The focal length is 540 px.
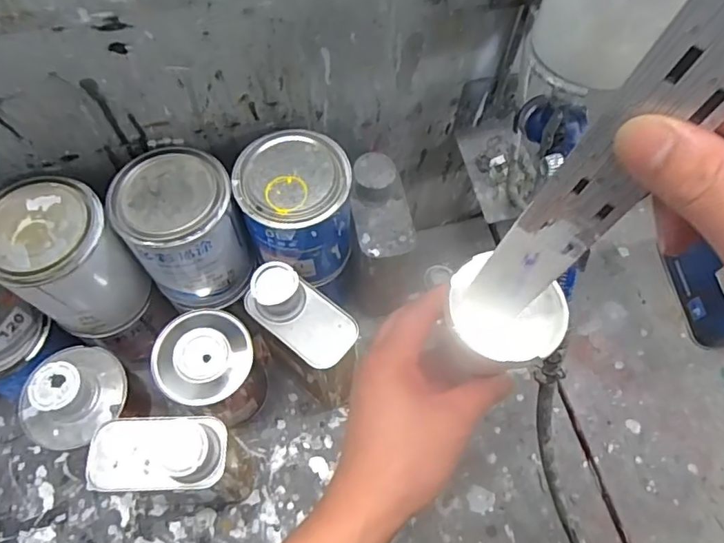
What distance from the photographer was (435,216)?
73.3 cm

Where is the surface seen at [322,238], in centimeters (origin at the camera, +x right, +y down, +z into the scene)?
(-4.0, -3.3, 53.7)

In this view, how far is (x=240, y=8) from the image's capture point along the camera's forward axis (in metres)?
0.41

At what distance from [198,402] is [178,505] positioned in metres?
0.17

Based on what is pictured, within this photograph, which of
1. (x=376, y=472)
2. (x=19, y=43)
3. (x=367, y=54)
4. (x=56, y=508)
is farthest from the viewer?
(x=56, y=508)

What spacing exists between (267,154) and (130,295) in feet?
0.68

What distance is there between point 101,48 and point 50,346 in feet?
1.07

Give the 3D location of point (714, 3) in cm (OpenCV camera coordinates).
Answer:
(9.7, -7.4, 14.7)

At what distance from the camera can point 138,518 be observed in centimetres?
60.8

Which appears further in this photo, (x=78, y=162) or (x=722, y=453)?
(x=722, y=453)

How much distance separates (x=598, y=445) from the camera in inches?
25.54

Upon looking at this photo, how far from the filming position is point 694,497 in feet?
2.08

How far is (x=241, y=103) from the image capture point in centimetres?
49.2

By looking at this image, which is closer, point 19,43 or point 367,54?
point 19,43

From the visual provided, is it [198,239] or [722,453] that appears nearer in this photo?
[198,239]

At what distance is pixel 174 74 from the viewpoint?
0.45 metres

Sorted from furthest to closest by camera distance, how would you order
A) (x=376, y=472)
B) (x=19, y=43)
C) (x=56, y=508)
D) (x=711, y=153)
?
1. (x=56, y=508)
2. (x=19, y=43)
3. (x=376, y=472)
4. (x=711, y=153)

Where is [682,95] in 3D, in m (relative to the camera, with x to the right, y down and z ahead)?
(0.101, -0.056, 0.170)

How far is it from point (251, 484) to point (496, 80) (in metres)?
0.52

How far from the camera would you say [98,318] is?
0.54 m

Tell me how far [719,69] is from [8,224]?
1.693 feet

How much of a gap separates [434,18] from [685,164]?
349 millimetres

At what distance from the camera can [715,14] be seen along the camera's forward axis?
0.15 m
